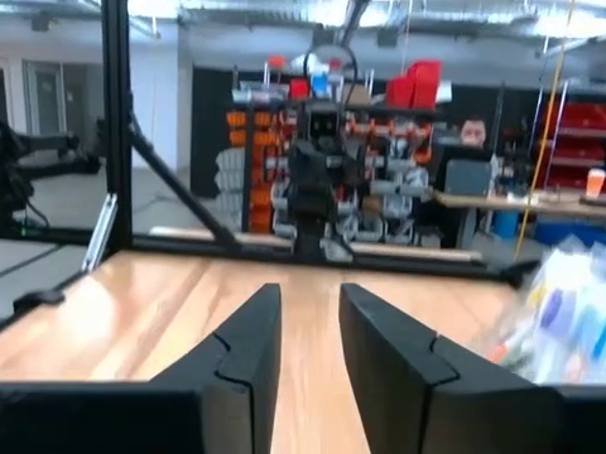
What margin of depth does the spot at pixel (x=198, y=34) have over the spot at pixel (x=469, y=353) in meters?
The front-to-back separation from the spot at pixel (x=469, y=353) back to the spot at pixel (x=198, y=34) is 4.42m.
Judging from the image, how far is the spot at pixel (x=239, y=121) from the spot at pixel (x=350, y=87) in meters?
From the spot at pixel (x=239, y=121) to the spot at pixel (x=350, y=87) it is 0.88m.
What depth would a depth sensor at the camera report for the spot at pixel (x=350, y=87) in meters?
The distance between the lens and the spot at pixel (x=350, y=87) is 2.31m.
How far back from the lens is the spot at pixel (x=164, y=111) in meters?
Seen from the camera, the spot at pixel (x=164, y=111) lies at a depth of 4.65m.
